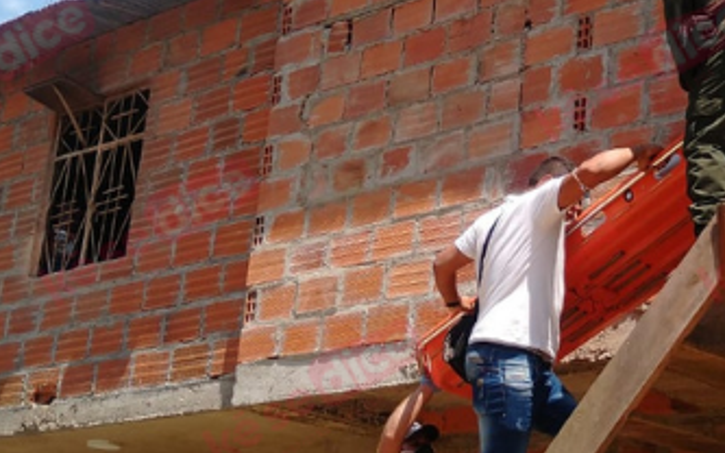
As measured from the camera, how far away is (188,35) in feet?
32.5

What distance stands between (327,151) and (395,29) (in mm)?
733

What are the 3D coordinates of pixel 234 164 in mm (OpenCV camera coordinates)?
(-775, -380, 9221)

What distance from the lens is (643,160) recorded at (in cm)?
548

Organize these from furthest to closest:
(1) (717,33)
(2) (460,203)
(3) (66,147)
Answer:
(3) (66,147), (2) (460,203), (1) (717,33)

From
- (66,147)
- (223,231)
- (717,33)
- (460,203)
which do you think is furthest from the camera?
(66,147)

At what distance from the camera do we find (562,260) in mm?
5459

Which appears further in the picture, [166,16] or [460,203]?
[166,16]

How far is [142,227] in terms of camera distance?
956 centimetres

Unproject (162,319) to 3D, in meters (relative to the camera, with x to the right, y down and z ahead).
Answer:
(-1.18, 0.54, 9.08)

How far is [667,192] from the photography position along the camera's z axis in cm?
531

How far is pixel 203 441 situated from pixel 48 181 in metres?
2.34

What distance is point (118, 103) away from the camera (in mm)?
10413

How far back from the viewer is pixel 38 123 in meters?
10.8

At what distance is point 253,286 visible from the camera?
7.94m

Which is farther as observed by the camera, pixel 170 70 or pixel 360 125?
pixel 170 70

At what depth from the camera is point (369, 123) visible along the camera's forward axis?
25.5 feet

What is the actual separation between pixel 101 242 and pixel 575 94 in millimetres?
4277

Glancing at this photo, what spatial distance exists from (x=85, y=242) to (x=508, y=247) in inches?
207

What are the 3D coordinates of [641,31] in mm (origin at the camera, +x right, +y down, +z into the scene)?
(1252, -876, 6661)

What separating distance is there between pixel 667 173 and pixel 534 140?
1.69 meters

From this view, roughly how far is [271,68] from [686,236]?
437 centimetres
